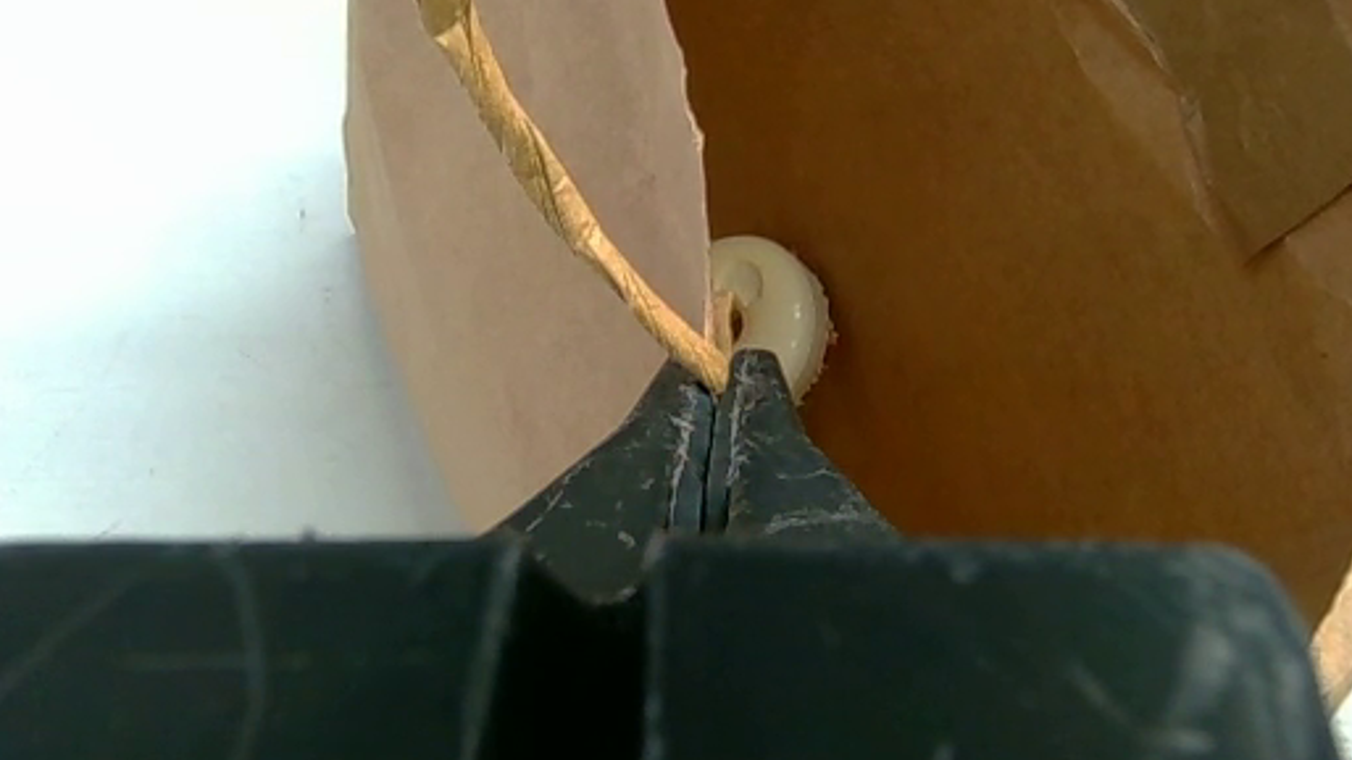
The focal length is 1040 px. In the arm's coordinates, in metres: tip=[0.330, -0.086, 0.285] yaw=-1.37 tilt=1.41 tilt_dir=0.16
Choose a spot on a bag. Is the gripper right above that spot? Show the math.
Bag: pixel (1024, 48)
Where the gripper would land: (567, 654)
Offset right in the image ≈ 0.080 m
Offset up in the image ≈ 0.110 m
Image right, in the arm's axes = (cos(yaw), sin(yaw)) = (cos(-1.37), sin(-1.37)) = (0.199, -0.980)
Image up, in the arm's axes = (-sin(yaw), cos(yaw)) = (0.980, 0.199)
Move = offset right * image right + offset up * image up = 0.080 * (0.199, -0.980) + 0.110 * (0.980, 0.199) = (0.124, -0.057) m
Target = tip + move = (0.330, -0.086) + (0.124, -0.057) = (0.454, -0.143) m
Length of the move = sqrt(0.124^2 + (-0.057)^2) = 0.136 m
Lined up (within 0.02 m)? 0.136 >= 0.02, so no
